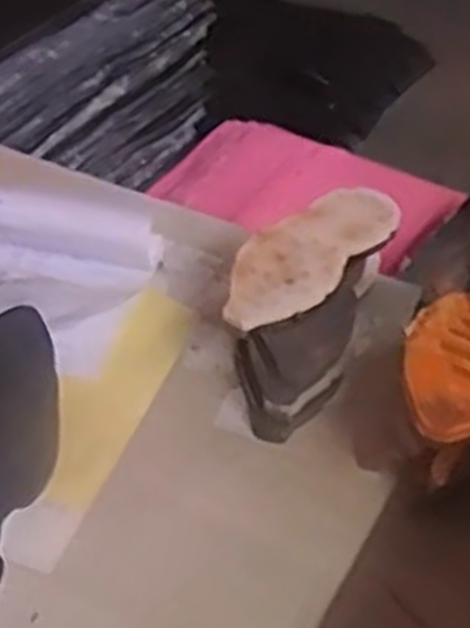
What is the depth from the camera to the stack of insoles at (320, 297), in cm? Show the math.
Opposite edges: (349, 187), (256, 438)
True size across the line of sight ≈ 25.4 cm
Apparent size = sqrt((349 - 256)^2 + (438 - 187)^2) = 268 px
Focal length ≈ 1000 px
Depth = focal length * true size / apparent size = 1000 * 25.4 / 268 = 94.8 cm
